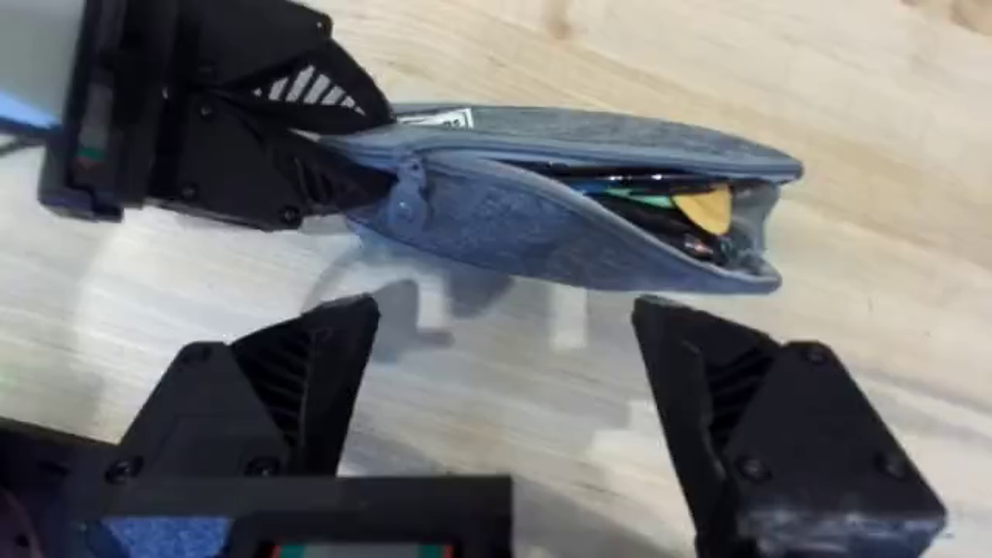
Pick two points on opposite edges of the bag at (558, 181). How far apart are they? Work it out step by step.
Actual size ≈ 8.5 cm
Edges: (546, 279), (568, 110)
Size in pixels = √((568 − 546)² + (279 − 110)²) = 170 px
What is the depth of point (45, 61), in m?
0.164
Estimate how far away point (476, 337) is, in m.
0.326
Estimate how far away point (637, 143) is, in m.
0.240
